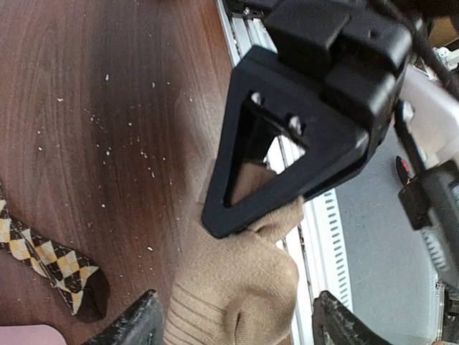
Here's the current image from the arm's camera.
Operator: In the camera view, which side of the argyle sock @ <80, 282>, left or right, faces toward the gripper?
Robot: Right
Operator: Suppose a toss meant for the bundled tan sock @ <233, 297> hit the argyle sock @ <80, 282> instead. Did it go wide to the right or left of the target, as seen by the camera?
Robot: Left
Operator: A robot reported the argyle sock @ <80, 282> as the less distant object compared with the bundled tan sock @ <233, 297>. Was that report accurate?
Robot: No
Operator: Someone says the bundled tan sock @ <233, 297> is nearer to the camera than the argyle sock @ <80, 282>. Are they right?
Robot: Yes
